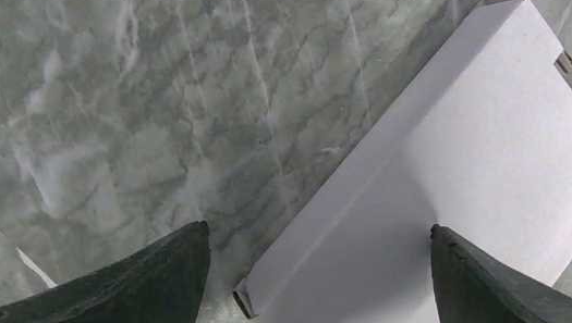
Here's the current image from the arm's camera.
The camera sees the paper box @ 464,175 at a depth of 15 cm.
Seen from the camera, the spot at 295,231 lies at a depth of 16 cm.
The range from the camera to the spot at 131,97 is 14 cm.
